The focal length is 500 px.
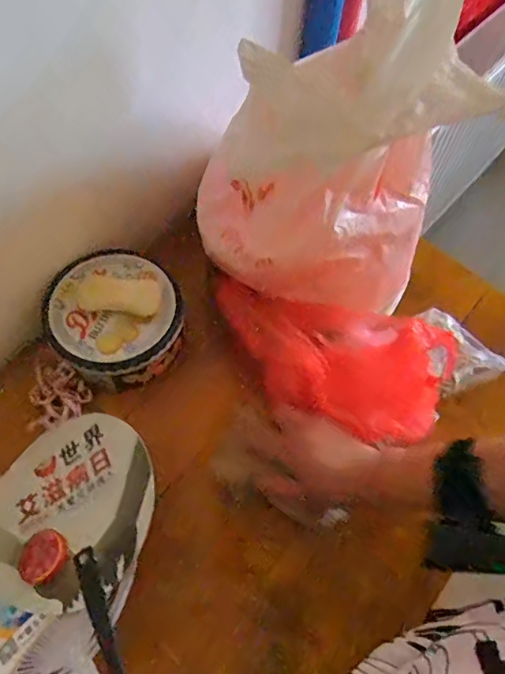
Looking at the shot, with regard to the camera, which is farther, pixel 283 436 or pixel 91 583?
pixel 283 436

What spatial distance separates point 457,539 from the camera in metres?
0.393

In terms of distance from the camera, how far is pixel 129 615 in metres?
0.407

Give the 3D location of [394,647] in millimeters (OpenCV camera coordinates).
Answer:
(98, 215, 344)

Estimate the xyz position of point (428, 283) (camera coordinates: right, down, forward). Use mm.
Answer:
(229, -69, 644)

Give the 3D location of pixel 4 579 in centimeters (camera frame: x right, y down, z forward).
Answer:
(-22.2, 21.7, 44.4)

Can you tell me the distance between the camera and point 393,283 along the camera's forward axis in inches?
21.54

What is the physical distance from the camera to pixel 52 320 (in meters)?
0.525

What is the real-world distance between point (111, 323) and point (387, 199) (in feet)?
1.009

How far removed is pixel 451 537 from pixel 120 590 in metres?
0.276

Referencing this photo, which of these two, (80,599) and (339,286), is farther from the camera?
(339,286)

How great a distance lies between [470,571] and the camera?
0.385 m

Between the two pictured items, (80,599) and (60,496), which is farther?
(60,496)

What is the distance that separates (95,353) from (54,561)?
0.196 metres

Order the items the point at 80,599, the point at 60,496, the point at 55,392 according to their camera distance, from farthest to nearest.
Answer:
the point at 55,392 > the point at 60,496 > the point at 80,599

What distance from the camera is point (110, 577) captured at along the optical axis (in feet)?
1.393

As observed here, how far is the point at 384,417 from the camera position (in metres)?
0.480

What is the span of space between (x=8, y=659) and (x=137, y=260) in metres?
0.388

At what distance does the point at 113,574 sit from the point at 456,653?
277 mm

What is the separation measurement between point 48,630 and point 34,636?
1.2cm

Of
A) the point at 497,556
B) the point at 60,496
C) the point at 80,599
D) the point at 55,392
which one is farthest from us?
the point at 55,392

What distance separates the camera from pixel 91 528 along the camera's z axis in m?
0.449

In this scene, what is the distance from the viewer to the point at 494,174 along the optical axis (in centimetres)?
74.0
